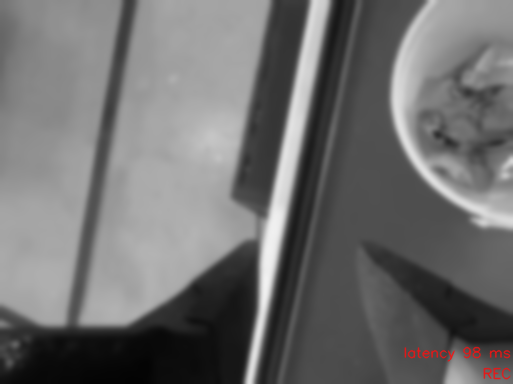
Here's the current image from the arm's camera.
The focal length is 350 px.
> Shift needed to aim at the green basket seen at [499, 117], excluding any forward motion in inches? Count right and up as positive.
[+5.6, +1.0]
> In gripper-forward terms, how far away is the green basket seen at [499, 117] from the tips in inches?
5.8
